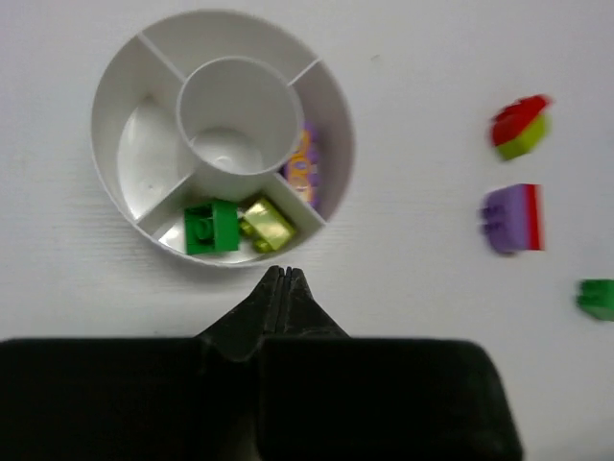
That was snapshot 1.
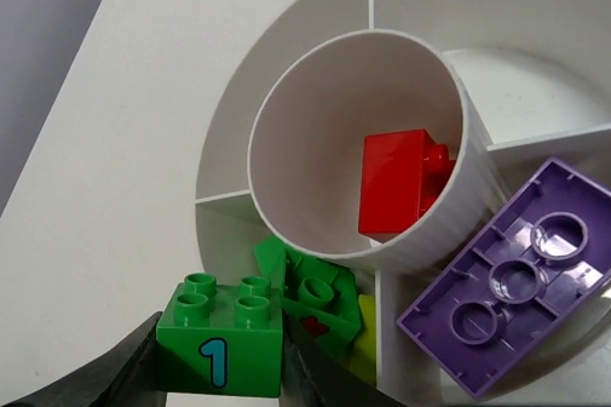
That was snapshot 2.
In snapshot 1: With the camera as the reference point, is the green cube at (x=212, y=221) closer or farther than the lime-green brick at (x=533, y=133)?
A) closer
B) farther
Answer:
A
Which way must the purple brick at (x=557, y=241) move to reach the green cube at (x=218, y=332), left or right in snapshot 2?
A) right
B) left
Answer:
B
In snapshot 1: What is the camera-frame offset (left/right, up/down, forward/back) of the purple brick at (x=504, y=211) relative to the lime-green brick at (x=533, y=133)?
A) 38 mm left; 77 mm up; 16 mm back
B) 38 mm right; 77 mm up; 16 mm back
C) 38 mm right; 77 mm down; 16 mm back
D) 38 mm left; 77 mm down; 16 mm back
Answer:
D
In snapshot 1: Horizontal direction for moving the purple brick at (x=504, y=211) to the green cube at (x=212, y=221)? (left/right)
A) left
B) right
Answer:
A
